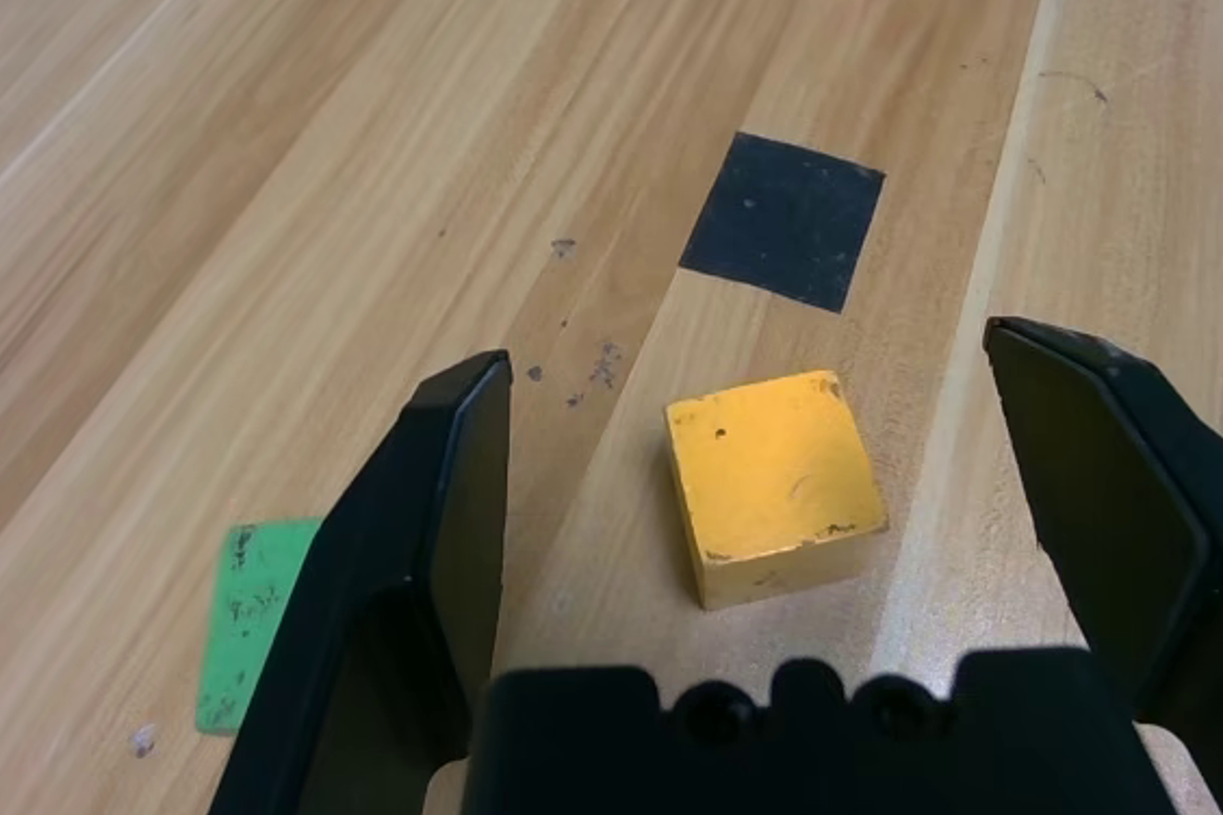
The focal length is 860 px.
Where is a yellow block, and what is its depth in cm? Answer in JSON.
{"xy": [783, 508], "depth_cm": 18.1}
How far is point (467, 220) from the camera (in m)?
0.264
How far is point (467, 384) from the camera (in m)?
0.105
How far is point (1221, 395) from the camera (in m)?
0.222
